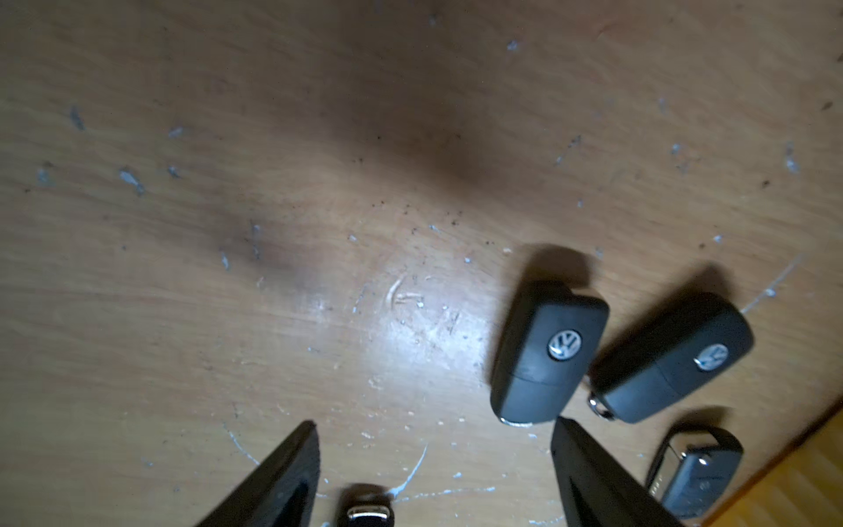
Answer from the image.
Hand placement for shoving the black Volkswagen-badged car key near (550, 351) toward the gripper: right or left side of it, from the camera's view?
right
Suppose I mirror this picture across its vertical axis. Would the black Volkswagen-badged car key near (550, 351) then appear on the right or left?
left
